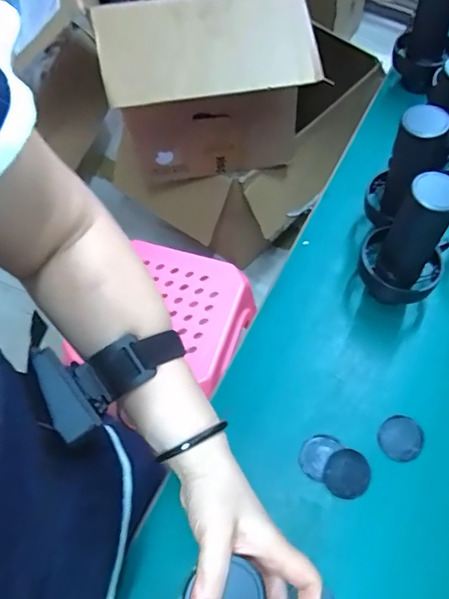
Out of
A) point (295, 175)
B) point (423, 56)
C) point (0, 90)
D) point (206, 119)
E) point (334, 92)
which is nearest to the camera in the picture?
point (0, 90)

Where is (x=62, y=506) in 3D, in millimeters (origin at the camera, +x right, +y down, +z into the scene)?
(-109, 142, 320)

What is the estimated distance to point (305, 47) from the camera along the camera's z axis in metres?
0.820

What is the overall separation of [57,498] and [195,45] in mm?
755

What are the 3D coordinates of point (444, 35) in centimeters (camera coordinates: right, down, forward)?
(34.5, -40.6, 73.6)

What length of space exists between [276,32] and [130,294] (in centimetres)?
67.2

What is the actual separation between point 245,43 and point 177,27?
4.57 inches

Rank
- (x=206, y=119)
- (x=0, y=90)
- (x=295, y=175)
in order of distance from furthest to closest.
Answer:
1. (x=295, y=175)
2. (x=206, y=119)
3. (x=0, y=90)

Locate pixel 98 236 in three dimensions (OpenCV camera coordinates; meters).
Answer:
(-0.085, -0.041, 0.342)

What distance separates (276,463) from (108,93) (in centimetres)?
66.1

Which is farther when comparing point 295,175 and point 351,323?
point 295,175

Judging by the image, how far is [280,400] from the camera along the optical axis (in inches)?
20.52

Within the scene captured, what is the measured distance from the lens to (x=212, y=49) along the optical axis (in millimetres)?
832

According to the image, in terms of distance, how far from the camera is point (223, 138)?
1144mm

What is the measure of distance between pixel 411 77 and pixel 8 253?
712 millimetres

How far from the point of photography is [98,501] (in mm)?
369

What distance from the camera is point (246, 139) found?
1153 millimetres

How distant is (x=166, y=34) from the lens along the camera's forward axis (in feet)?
2.773

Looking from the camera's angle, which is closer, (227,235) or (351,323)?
(351,323)

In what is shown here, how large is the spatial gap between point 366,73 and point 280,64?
72.7cm

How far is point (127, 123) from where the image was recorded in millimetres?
1087

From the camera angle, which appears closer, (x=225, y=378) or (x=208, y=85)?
(x=225, y=378)

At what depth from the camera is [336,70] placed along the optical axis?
4.843 ft
